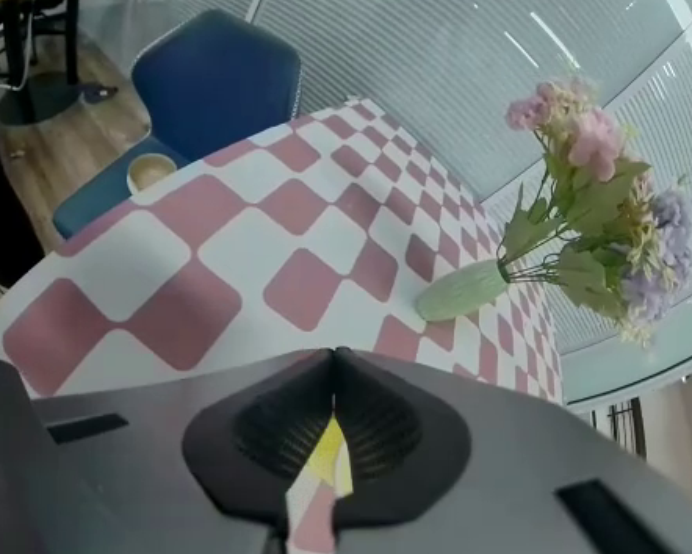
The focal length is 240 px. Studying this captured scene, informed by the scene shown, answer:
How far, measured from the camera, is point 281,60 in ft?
1.23

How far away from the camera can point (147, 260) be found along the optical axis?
0.565 ft

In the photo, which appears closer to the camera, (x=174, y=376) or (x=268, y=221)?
(x=174, y=376)

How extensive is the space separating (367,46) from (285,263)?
76.5cm

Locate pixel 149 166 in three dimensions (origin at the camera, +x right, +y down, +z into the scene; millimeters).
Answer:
(-503, -261, 449)

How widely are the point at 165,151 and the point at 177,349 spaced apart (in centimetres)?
66.9

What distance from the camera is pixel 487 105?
542mm

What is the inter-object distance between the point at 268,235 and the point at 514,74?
80.0cm

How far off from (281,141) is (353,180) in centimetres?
13.8

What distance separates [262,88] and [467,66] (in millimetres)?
589

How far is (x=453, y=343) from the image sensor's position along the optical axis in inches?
14.32

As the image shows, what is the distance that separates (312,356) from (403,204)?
1.309 ft

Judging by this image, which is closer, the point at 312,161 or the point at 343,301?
the point at 343,301

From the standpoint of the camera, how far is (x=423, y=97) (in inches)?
23.43

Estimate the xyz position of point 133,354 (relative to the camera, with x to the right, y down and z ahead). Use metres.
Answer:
(-0.161, 0.067, 0.145)

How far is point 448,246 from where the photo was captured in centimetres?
48.2

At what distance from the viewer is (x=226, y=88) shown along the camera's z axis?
40.2 cm

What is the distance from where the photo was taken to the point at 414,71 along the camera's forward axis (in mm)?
546

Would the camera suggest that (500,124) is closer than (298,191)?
No

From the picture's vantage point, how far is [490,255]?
1.994ft

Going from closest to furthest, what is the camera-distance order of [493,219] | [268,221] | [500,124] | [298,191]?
[268,221] → [298,191] → [500,124] → [493,219]

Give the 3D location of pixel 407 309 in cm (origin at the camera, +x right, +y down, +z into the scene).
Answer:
(8.7, 4.6, 33.5)

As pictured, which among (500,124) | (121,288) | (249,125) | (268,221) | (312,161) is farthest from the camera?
(500,124)
